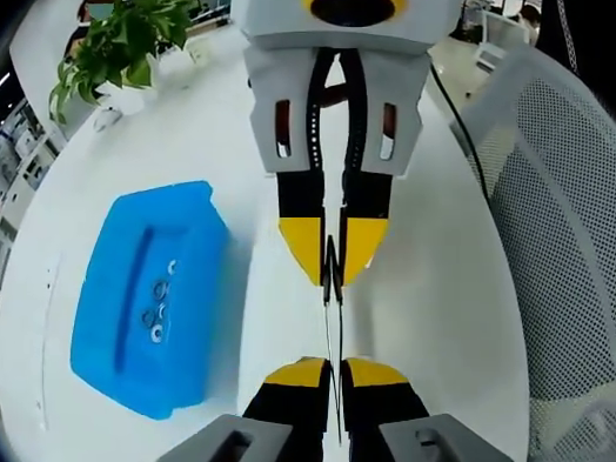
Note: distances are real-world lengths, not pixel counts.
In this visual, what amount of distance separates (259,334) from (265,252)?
2.58 inches

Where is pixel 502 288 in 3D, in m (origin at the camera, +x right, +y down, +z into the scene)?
(0.155, 0.045, 0.150)

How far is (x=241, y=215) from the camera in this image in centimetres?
22.2

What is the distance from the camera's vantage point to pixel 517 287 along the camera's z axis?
0.592 ft

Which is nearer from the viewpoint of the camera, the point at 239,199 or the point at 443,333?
the point at 443,333

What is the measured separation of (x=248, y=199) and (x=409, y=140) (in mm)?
164

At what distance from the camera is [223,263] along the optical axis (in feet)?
0.646

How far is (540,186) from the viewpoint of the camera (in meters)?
0.170

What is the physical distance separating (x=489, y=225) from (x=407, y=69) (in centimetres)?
16.7

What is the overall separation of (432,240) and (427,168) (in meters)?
0.086

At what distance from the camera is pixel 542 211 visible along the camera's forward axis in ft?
0.542

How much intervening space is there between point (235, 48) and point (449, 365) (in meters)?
0.861

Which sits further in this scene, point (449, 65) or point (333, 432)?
point (449, 65)

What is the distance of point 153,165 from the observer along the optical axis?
29.8 cm

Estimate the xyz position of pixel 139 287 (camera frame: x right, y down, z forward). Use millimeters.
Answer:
(-162, 50, 192)

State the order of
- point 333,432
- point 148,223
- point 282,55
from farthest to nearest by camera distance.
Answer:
1. point 148,223
2. point 333,432
3. point 282,55

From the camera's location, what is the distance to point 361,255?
12.7 centimetres

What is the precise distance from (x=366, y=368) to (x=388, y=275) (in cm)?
9.2

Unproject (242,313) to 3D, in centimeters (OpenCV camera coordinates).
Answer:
(-4.9, 6.0, 17.2)

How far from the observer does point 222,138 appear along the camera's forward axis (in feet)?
0.977

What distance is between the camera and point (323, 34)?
0.072m

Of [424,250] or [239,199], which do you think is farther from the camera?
[239,199]

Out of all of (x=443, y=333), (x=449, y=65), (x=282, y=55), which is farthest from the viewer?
(x=449, y=65)
